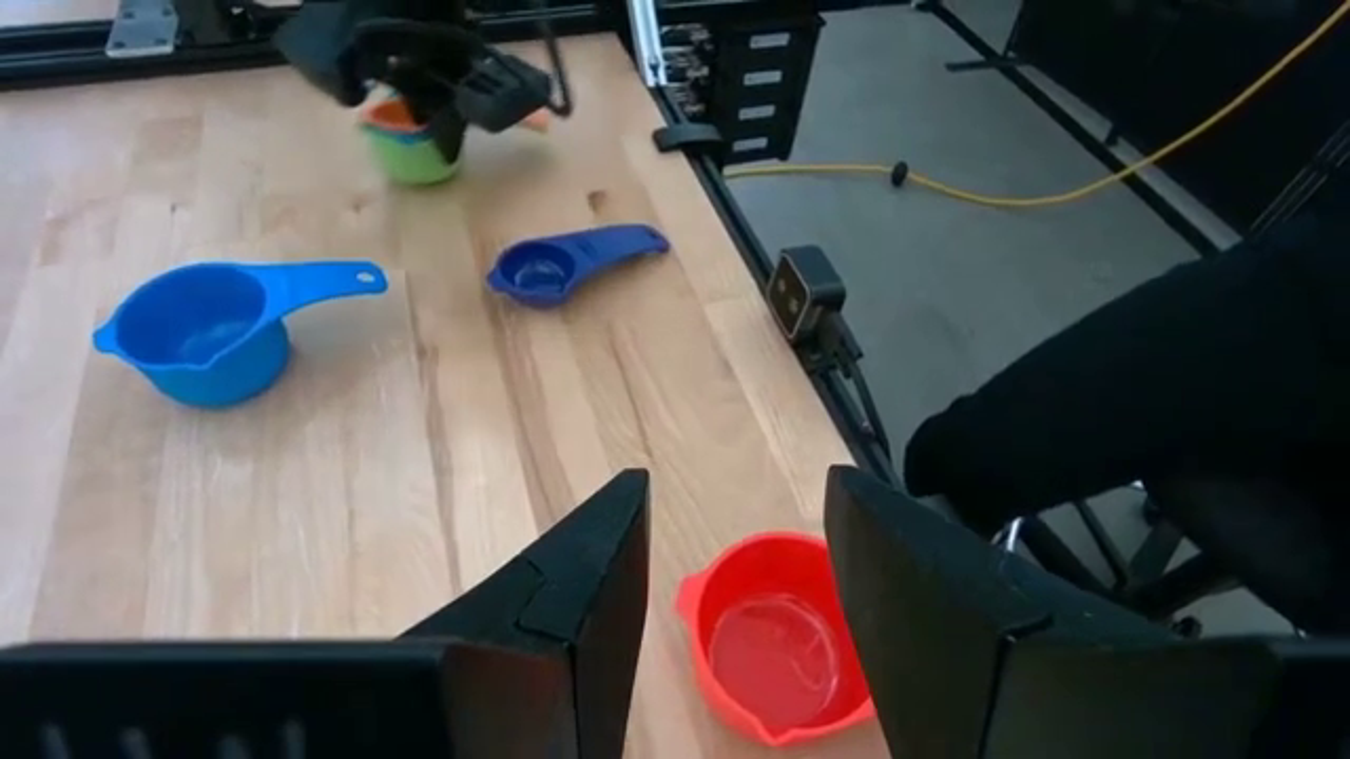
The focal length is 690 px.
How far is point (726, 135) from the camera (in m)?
0.818
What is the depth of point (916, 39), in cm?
250.8
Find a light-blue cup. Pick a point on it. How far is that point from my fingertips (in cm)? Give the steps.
Where the fingertips would meet: pixel (743, 505), depth ≈ 11.0 cm
Light-blue cup: pixel (195, 327), depth ≈ 40.5 cm
Forward = object depth - fingertip depth = 40.5 - 11.0 = 29.5 cm
Right of the fingertips ≈ -30.0 cm
Down from the fingertips ≈ -5.4 cm
Straight-line distance = √(forward² + right² + down²) = √(29.5² + (-30.0)² + (-5.4)²) = 42.4 cm
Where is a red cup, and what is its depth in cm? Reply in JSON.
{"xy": [756, 604], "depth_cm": 33.4}
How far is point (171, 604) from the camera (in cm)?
32.4
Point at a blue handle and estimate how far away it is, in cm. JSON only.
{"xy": [298, 283], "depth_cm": 39.2}
